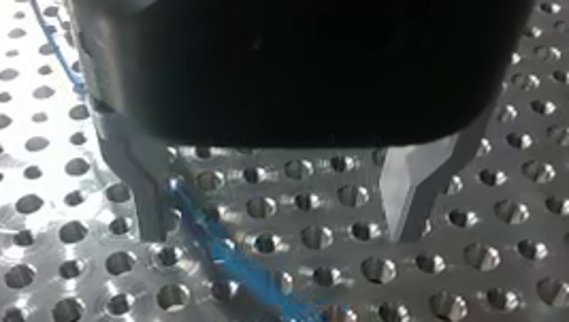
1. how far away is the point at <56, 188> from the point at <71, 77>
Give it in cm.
5.9 cm
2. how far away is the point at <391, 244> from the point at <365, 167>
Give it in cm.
3.1 cm
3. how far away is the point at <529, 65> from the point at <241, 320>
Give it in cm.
14.6 cm
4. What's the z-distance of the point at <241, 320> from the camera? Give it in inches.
6.6 in
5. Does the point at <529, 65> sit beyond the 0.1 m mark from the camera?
Yes
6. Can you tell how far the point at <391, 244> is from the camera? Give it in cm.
18.6 cm
